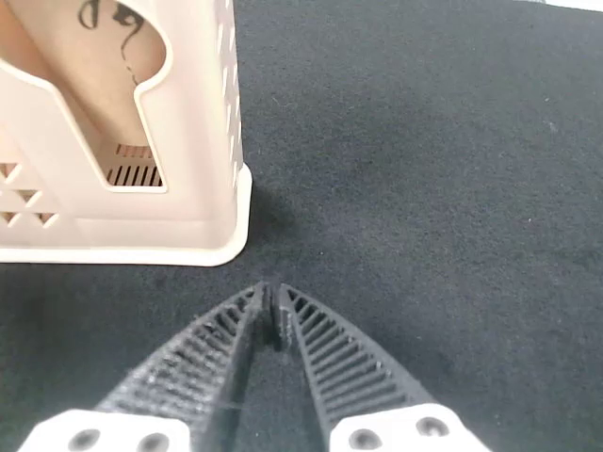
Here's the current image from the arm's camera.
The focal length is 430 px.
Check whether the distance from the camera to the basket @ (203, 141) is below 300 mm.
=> yes
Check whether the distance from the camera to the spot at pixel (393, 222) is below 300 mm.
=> yes
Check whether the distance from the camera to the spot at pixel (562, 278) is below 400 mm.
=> yes
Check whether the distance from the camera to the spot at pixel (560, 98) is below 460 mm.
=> yes
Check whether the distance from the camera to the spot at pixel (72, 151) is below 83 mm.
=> no
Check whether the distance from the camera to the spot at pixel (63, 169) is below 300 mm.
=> yes
